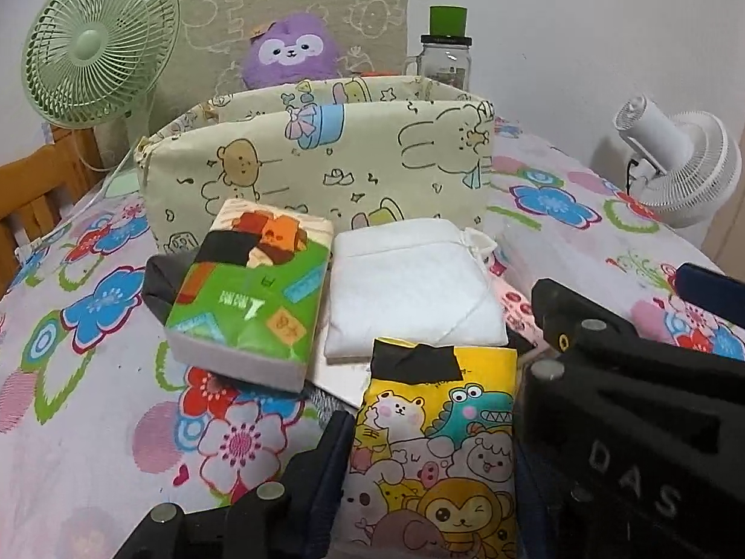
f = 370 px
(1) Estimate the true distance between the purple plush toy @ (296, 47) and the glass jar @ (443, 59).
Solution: Approx. 8.0 in
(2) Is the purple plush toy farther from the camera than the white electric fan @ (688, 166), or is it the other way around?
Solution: The white electric fan
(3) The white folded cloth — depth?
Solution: Approx. 5.9 in
